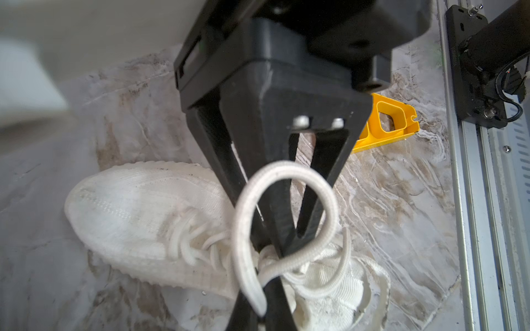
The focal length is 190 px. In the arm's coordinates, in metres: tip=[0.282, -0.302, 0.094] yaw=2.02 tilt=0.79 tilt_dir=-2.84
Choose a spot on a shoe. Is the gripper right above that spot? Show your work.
Shoe: at (137, 214)
Going straight down, the gripper lands at: (248, 259)
Gap right in the picture ≈ -0.086 m
Gap up in the picture ≈ 0.034 m
Picture right, in the arm's axes = (cos(yaw), sin(yaw)) = (cos(2.02), sin(2.02)) = (-0.434, 0.901)
Picture up, in the arm's axes = (-sin(yaw), cos(yaw)) = (-0.901, -0.434)
Move = gap right × picture right + gap up × picture up = -0.086 × (-0.434, 0.901) + 0.034 × (-0.901, -0.434) = (0.007, -0.092) m
Goal = tip + move = (0.282, -0.302) + (0.007, -0.092) = (0.289, -0.394) m
Length of the move = √(0.007² + (-0.092)²) = 0.092 m
Lined up (within 0.02 m)? 0.092 ≥ 0.02, so no
